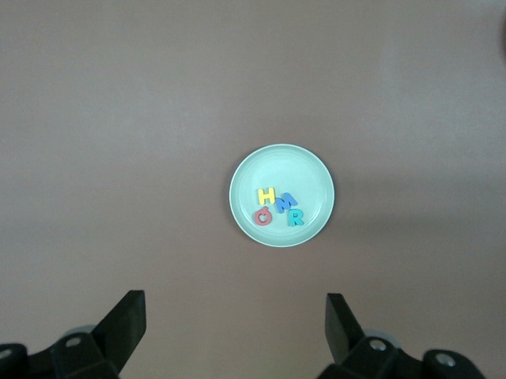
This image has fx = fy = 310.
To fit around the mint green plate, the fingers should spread twenty centimetres.
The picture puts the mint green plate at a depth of sixty centimetres.
